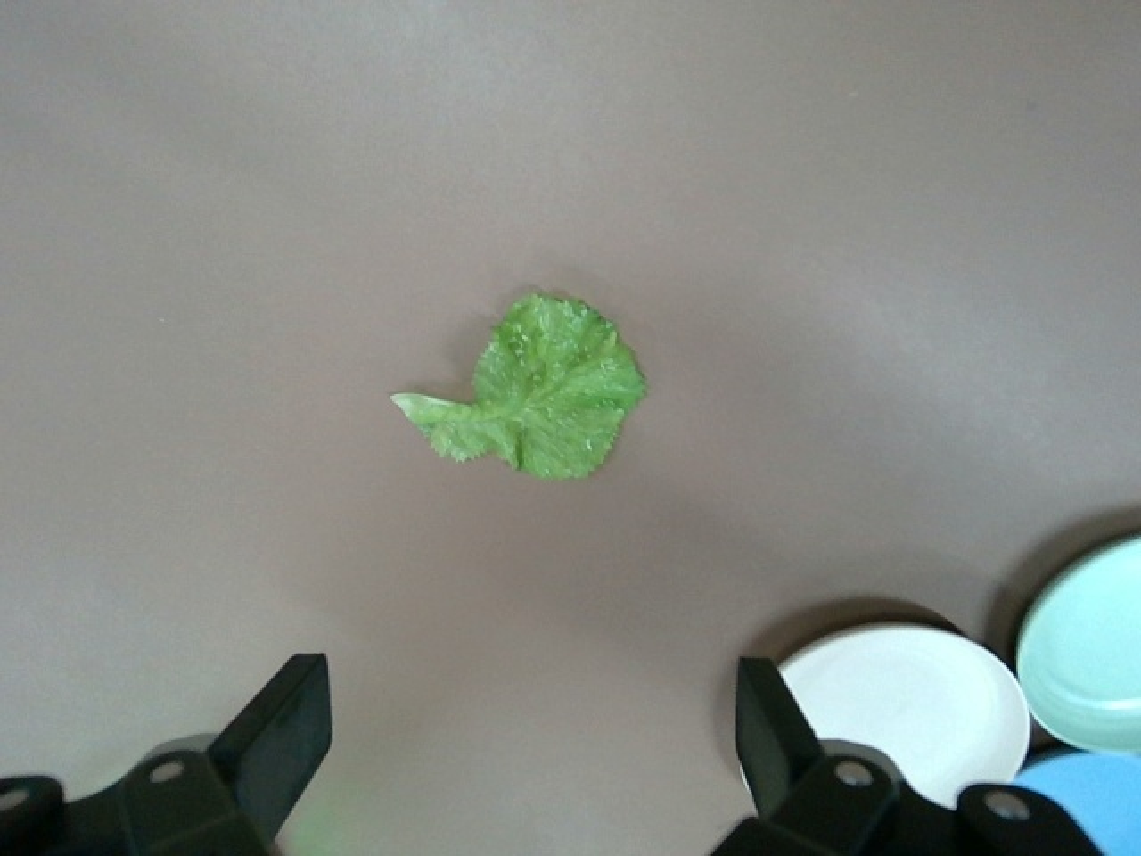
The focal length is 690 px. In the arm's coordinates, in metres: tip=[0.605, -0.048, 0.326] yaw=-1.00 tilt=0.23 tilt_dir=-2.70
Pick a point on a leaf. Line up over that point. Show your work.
Leaf: at (560, 382)
Spot straight below the gripper: (573, 379)
Gap right in the picture ≈ -0.009 m
Gap up in the picture ≈ -0.003 m
Picture right, in the arm's axes = (cos(yaw), sin(yaw)) = (cos(-1.00), sin(-1.00)) = (0.540, -0.841)
Picture up, in the arm's axes = (-sin(yaw), cos(yaw)) = (0.841, 0.540)
Move = gap right × picture right + gap up × picture up = -0.009 × (0.540, -0.841) + (-0.003) × (0.841, 0.540) = (-0.007, 0.006) m
New position = tip + move = (0.605, -0.048) + (-0.007, 0.006) = (0.598, -0.042) m
Distance to move = √((-0.007)² + 0.006²) = 0.009 m
Lined up before the move (within 0.02 m)? 0.009 < 0.02, so yes
